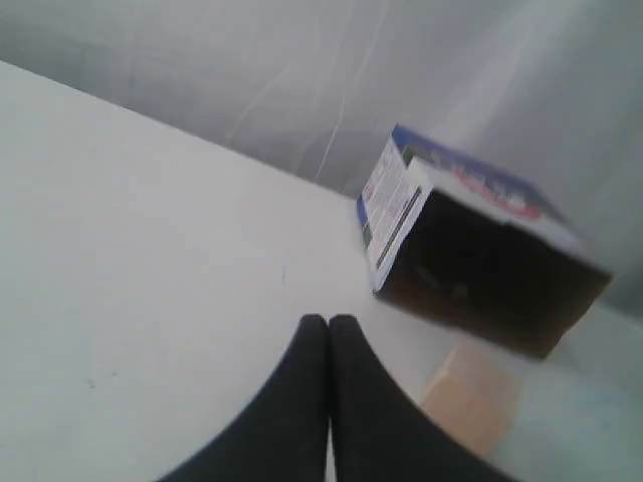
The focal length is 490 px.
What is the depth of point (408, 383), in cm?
44.6
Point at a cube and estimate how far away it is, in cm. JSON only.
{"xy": [470, 399], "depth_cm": 37.9}
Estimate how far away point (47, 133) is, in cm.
54.1
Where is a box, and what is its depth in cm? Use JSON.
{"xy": [472, 251], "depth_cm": 52.2}
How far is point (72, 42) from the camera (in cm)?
68.2
